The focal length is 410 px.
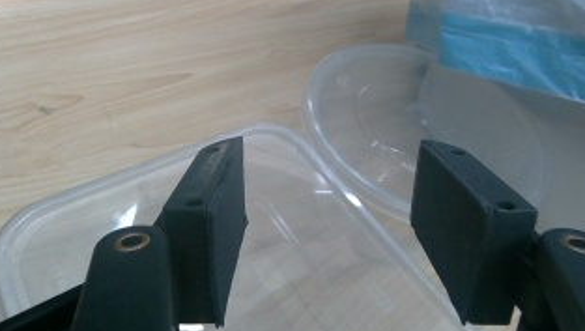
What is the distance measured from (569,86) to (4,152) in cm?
28.2

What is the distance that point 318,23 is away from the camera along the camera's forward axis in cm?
36.0

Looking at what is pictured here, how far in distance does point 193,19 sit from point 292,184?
7.03 inches

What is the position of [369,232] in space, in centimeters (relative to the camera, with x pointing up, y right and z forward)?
(-3.7, 4.3, 22.5)

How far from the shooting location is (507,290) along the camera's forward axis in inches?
3.08

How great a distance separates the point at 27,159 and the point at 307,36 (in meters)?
0.227

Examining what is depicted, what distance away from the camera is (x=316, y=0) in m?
0.386

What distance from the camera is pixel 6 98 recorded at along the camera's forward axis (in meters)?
0.242

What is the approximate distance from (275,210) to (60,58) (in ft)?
0.599

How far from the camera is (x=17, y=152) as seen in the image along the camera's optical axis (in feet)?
0.720

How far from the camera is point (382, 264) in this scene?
0.214 m

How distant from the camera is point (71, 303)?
0.068 meters

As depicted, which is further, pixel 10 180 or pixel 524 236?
pixel 10 180

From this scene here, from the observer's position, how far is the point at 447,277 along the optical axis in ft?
0.292

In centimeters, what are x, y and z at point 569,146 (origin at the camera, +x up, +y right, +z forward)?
(0.9, 14.0, 20.3)

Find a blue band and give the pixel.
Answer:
(550, 55)

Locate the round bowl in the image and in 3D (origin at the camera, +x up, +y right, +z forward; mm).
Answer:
(382, 122), at (30, 62, 282)

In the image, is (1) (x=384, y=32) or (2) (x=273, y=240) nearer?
(2) (x=273, y=240)

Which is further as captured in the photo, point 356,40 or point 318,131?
point 356,40

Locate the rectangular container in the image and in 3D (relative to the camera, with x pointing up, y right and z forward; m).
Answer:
(290, 307), at (-0.067, -0.001, 0.191)
